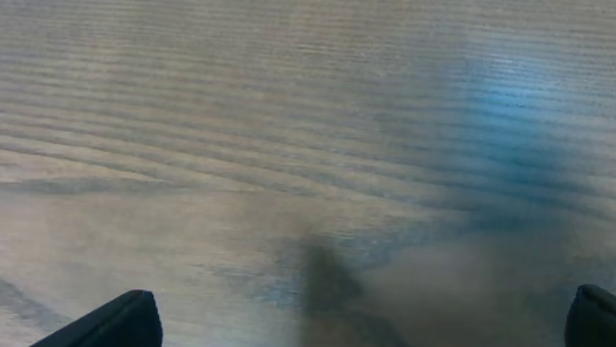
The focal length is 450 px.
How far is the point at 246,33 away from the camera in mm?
237

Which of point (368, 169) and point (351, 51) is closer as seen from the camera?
point (368, 169)

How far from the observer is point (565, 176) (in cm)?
17.4

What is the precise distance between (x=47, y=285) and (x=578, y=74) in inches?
9.84

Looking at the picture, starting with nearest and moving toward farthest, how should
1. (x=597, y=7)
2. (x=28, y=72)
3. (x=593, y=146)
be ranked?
1. (x=593, y=146)
2. (x=597, y=7)
3. (x=28, y=72)

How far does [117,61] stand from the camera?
24.5 cm

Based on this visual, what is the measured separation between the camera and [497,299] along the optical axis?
16.1 centimetres

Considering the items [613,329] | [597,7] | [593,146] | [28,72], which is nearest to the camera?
[613,329]

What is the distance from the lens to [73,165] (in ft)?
0.729

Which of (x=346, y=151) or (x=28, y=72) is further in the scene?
(x=28, y=72)

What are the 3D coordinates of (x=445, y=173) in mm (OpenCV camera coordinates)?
(58, 0, 185)

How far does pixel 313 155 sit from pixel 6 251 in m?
0.141

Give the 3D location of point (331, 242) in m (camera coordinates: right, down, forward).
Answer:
(0.010, 0.028, 0.183)

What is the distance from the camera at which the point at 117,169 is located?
0.710 ft

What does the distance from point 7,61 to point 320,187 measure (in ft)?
0.644

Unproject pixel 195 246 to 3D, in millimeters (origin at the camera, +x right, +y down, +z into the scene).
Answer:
(-46, 30, 194)

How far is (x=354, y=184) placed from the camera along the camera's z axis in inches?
7.50

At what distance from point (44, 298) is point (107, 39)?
13.7 centimetres

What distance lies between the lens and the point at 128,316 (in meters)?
0.094

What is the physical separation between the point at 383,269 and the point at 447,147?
2.35 inches

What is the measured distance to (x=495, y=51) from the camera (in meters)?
0.204

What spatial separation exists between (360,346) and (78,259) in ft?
0.408

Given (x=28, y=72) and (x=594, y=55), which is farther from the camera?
(x=28, y=72)
